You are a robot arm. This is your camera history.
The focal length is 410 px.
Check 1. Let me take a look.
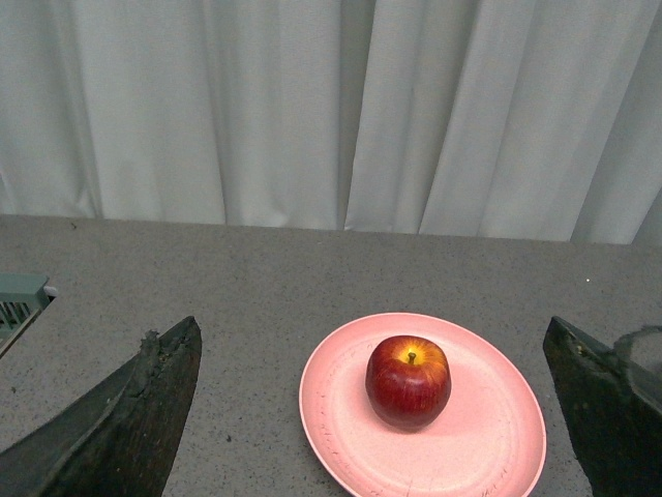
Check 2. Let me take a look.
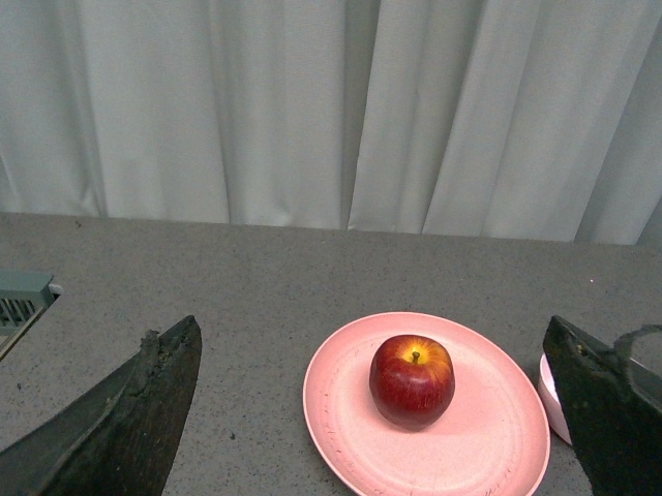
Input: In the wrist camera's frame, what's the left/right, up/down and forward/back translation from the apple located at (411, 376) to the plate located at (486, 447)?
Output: 7.4 cm right, 7.2 cm down, 2.5 cm forward.
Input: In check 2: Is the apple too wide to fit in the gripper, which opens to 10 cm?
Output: No.
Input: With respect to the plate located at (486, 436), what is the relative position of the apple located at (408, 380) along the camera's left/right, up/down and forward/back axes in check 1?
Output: 8.0 cm left, 6.3 cm up, 3.4 cm back.
